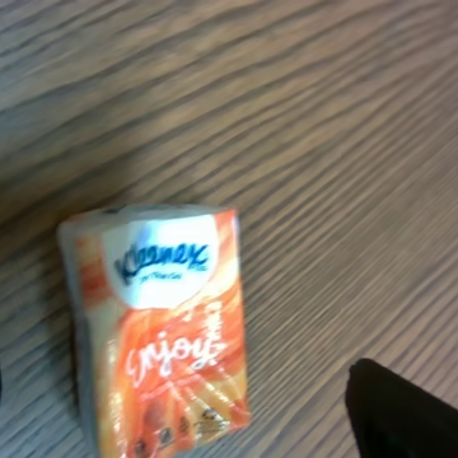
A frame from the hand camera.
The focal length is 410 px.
Operator: how far the soft orange-and-white Kleenex tissue pack at pixel (150, 253) from gripper fingers
Round it.
Robot: Looks like 3 cm.
